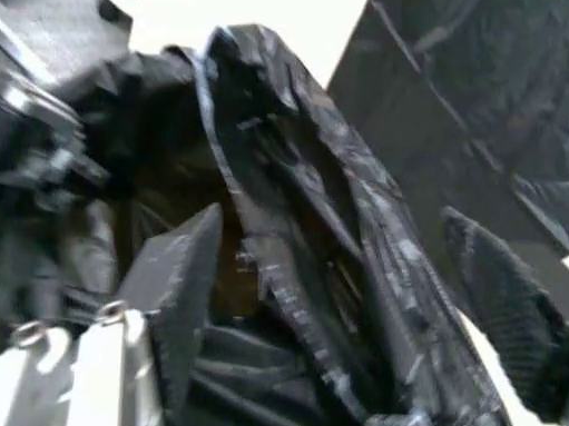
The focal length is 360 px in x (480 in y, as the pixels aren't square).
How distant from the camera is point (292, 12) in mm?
503

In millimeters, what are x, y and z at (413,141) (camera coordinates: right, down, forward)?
(148, -62, 414)

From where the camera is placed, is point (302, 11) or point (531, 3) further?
point (302, 11)

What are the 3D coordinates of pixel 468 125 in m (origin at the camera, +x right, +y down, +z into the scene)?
(0.192, -0.069, 0.375)

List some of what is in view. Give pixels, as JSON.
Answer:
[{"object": "garbage bag", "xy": [306, 241]}]

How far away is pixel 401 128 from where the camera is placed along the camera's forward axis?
42.0cm

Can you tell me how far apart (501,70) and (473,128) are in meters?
0.048

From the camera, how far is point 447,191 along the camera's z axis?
40.1 cm

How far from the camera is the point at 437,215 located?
0.417 metres

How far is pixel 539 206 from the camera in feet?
1.158

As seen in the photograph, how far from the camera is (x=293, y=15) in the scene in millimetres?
503

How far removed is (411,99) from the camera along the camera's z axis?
407mm

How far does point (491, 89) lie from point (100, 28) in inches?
41.28

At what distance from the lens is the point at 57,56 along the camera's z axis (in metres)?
0.898

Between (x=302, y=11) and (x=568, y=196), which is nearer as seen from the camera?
(x=568, y=196)

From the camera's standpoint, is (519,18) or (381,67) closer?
(519,18)

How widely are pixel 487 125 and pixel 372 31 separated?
0.494 feet

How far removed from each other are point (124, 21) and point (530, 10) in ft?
3.638
